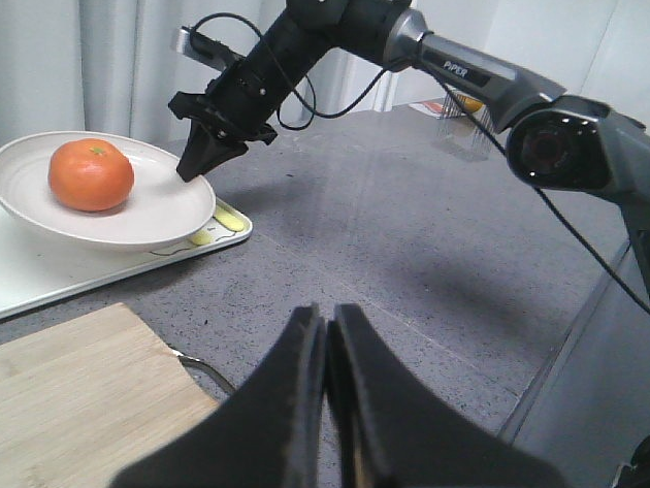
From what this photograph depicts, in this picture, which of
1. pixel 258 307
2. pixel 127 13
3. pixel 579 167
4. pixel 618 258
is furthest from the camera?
pixel 618 258

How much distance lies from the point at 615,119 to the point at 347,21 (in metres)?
0.237

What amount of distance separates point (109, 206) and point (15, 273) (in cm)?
9.9

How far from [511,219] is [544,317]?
0.262 m

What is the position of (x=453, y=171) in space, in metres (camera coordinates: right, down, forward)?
(0.242, -0.136, 0.950)

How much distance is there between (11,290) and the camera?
0.443m

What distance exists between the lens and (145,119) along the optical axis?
78.0 cm

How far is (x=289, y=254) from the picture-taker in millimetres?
589

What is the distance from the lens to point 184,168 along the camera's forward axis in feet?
1.790

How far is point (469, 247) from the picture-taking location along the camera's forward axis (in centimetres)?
69.1

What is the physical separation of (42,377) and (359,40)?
371mm

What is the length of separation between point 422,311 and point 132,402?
0.302m

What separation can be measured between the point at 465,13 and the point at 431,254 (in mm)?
987

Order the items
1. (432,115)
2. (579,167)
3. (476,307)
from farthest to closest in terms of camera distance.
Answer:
1. (432,115)
2. (476,307)
3. (579,167)

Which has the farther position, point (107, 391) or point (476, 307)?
point (476, 307)

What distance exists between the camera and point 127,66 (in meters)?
0.711

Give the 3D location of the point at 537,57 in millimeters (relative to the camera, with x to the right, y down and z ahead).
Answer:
(629, -554, 1487)

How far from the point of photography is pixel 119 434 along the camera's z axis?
1.086ft

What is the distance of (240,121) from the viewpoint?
51.1 centimetres

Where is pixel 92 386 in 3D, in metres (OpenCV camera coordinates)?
(-0.161, 0.098, 0.359)

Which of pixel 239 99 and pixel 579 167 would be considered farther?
pixel 239 99

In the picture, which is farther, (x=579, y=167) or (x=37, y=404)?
(x=579, y=167)

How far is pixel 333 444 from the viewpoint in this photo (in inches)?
14.81
